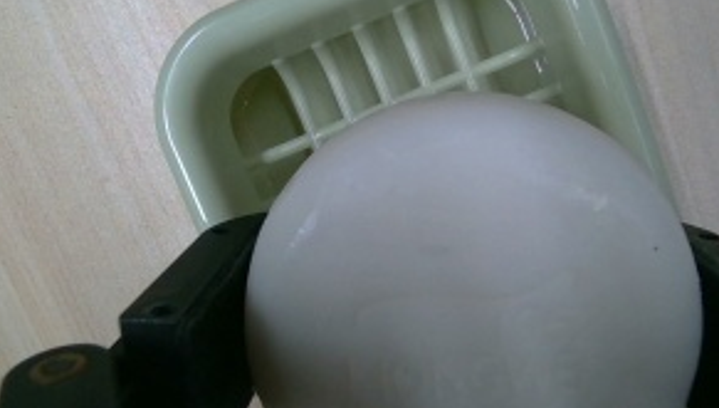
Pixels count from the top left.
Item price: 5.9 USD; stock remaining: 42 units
what is distance between the rounded white soap bar at pixel x=473, y=307 and the point at x=263, y=72
I need it in m. Answer: 0.077 meters
Between the rounded white soap bar at pixel x=473, y=307 and the point at x=263, y=72, which is at greater depth? Answer: the point at x=263, y=72
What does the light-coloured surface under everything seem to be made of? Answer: It seems to be made of wood or a wood-look laminate.
How far from the camera would you say the point at x=317, y=6 is (m)? Answer: 0.096 meters
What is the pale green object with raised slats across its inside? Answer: A soap dish
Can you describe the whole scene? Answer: A smooth, rounded whitish bar of soap is held between the black jaws of a gripper. Behind it is a pale green soap dish with a slatted rack, resting on a light wood-grain surface.
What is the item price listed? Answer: The item price listed is 5.9 USD.
